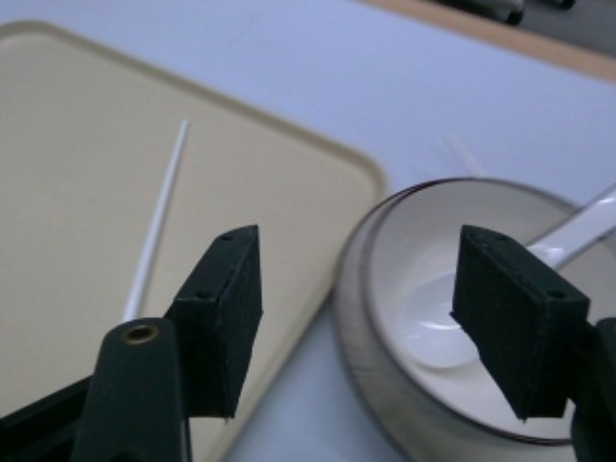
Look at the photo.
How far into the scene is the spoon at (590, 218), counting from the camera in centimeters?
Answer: roughly 17.3 centimeters
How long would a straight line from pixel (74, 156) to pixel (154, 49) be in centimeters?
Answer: roughly 14.6 centimeters
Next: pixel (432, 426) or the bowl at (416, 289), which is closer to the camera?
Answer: pixel (432, 426)
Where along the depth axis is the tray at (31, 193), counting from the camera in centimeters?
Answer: roughly 27.2 centimeters
